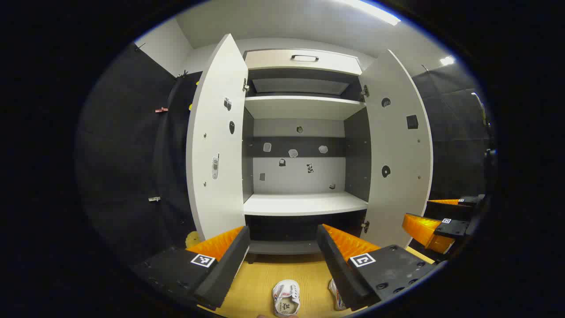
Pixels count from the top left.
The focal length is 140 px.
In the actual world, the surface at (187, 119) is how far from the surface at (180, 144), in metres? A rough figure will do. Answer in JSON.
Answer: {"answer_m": 0.21}
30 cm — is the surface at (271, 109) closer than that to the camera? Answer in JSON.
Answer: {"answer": false}
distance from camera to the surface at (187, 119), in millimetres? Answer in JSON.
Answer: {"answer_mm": 788}
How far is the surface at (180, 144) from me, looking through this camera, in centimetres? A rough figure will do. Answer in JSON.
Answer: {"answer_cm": 78}
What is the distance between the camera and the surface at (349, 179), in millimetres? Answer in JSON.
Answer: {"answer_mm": 653}
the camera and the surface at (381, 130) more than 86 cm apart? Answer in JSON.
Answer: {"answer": false}
